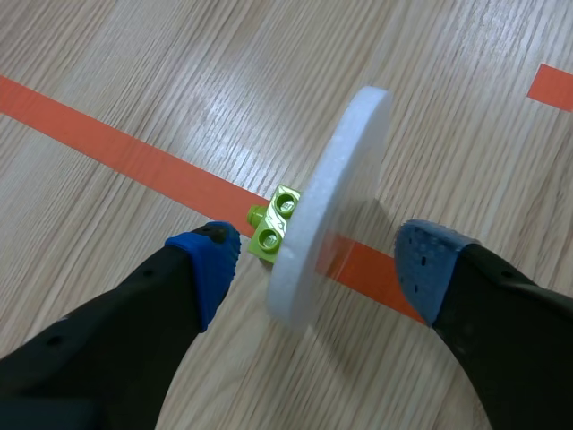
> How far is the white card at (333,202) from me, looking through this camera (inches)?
I'd estimate 3.2 in.
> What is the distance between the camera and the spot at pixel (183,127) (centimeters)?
The spot at pixel (183,127) sits about 19.2 cm away.
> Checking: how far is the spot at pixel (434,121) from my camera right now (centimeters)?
Roughly 16.9 cm.
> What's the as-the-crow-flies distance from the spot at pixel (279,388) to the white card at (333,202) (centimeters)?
About 10.7 cm, straight-line.
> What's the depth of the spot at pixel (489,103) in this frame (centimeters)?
Roughly 16.6 cm.
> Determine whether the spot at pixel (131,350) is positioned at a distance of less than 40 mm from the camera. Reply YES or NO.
NO
